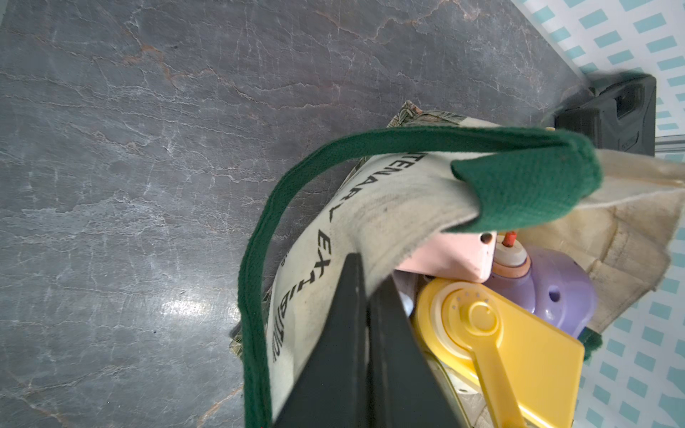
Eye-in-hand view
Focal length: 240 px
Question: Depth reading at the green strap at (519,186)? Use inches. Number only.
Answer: 3.0

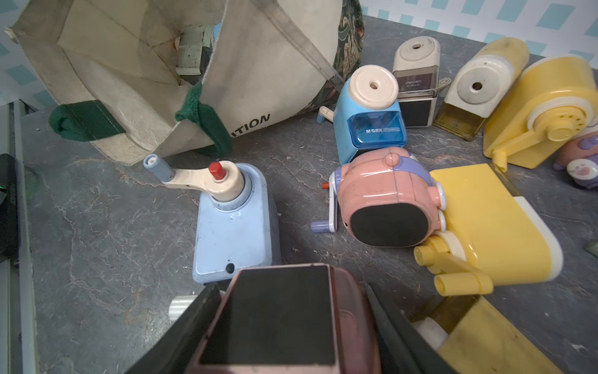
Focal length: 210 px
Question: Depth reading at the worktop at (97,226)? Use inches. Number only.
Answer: 9.4

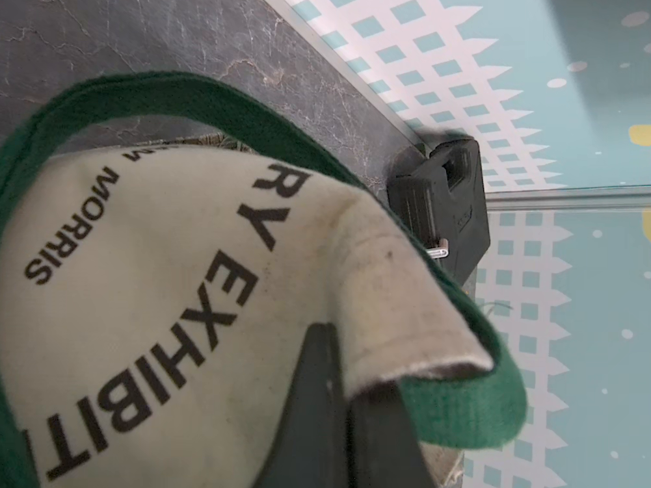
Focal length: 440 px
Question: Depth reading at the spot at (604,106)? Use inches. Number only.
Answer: 22.8

